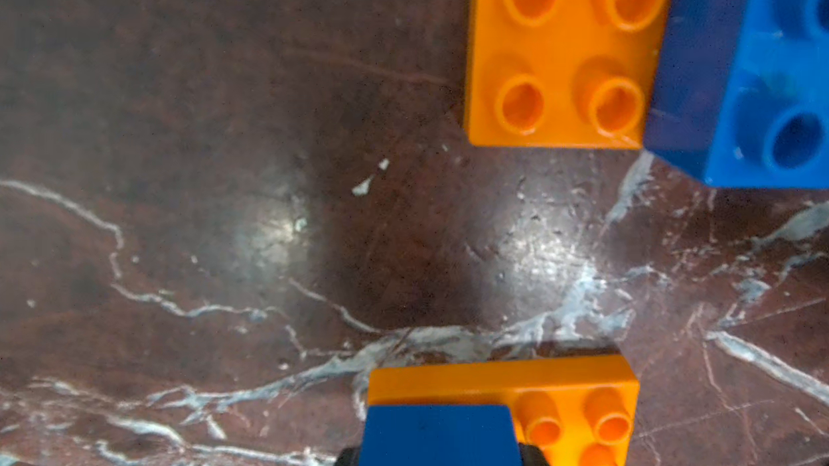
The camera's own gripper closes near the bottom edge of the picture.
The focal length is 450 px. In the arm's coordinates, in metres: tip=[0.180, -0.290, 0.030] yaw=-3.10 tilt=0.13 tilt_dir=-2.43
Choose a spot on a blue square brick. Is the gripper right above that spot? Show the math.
Blue square brick: at (435, 435)
Where the gripper would land: (436, 464)
Offset right in the picture: about -0.001 m
Offset up in the picture: about 0.009 m
Picture right, in the arm's axes = (cos(yaw), sin(yaw)) = (cos(-3.10), sin(-3.10)) = (-0.999, -0.042)
Picture up, in the arm's axes = (-sin(yaw), cos(yaw)) = (0.042, -0.999)
Move = offset right * picture right + offset up * picture up = -0.001 * (-0.999, -0.042) + 0.009 * (0.042, -0.999) = (0.001, -0.009) m
New position = tip + move = (0.180, -0.290) + (0.001, -0.009) = (0.181, -0.299) m
Length of the move = sqrt(0.001^2 + (-0.009)^2) = 0.009 m
Lined up (within 0.02 m)? 0.009 < 0.02, so yes
